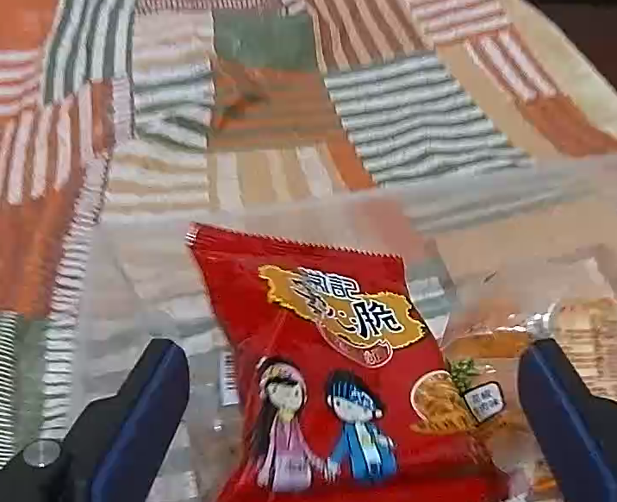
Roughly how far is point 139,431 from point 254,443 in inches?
1.63

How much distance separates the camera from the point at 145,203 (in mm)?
358

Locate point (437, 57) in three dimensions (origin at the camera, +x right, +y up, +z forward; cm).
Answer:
(13.0, 19.8, 50.4)

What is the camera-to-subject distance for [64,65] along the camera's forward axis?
0.474 metres

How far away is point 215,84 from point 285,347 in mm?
361

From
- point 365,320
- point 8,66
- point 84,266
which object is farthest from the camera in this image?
point 8,66

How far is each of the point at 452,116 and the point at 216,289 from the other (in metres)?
0.335

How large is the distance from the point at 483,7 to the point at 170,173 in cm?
40.0

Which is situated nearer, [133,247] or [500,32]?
[133,247]

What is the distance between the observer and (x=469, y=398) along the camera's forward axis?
0.164 meters

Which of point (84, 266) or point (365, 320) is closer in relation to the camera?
point (365, 320)

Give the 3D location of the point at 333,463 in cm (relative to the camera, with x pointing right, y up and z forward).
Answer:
(0.5, -5.5, 12.8)

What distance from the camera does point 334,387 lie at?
0.148 metres

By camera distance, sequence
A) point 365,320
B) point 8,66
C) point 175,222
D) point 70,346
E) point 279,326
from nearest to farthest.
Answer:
point 279,326 → point 365,320 → point 70,346 → point 175,222 → point 8,66

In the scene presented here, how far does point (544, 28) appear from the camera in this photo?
0.515 meters

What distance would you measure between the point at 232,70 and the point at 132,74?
95 mm

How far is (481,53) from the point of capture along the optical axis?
49.9cm

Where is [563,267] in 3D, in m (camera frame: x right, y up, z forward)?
(0.137, -0.011, 0.263)

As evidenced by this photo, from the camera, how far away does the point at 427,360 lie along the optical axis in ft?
0.563

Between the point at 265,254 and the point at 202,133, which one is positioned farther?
the point at 202,133

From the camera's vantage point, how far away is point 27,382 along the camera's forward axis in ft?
0.800

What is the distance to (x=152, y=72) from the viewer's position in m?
0.454
